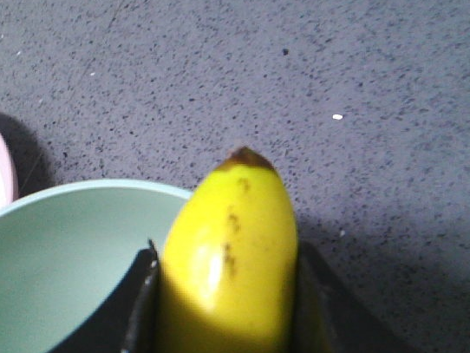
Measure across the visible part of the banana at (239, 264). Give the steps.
Actual size ≈ 3.3 cm
Edges: (160, 259), (295, 269)
Size in pixels = √((295 − 160)² + (269 − 259)²) = 135 px
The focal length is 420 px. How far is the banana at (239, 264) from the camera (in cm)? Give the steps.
Depth = focal length × actual size ÷ size in pixels = 420 × 3.3 ÷ 135 = 10.3 cm
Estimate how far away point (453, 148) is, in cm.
23.2
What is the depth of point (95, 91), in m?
0.31
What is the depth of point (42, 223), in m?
0.18
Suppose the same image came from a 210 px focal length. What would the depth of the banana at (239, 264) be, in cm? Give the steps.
Depth = focal length × actual size ÷ size in pixels = 210 × 3.3 ÷ 135 = 5.1 cm
